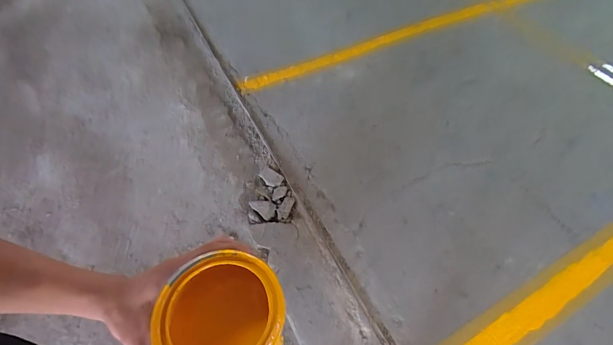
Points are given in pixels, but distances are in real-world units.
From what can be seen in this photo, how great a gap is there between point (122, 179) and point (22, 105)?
0.792 meters

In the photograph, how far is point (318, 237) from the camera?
1205mm

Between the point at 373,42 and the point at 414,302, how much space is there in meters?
1.514

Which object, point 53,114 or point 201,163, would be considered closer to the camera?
point 201,163

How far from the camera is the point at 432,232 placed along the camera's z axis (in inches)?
48.15

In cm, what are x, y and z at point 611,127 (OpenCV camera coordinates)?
(155.5, -22.8, 156.1)

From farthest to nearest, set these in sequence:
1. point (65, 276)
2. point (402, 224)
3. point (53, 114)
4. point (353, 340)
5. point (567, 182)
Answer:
point (53, 114), point (567, 182), point (402, 224), point (353, 340), point (65, 276)

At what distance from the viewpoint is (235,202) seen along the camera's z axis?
4.354 ft

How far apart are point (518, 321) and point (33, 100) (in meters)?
2.407

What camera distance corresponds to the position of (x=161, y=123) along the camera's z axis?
1552 mm

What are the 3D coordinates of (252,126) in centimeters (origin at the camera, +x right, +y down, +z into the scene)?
(-27.5, -23.3, 156.7)

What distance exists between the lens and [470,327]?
1.036m

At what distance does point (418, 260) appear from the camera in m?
1.184

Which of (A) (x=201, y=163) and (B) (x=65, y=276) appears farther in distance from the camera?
(A) (x=201, y=163)

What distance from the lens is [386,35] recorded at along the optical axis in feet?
6.027

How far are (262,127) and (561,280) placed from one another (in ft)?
4.581

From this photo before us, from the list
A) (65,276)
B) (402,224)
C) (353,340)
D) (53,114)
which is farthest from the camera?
(53,114)

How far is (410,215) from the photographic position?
124.5 centimetres

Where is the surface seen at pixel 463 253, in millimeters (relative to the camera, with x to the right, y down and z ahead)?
(606, 311, 1183)

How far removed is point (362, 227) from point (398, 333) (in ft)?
1.297

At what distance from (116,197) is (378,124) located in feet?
4.278

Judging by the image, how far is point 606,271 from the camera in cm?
115.4

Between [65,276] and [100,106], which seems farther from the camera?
[100,106]
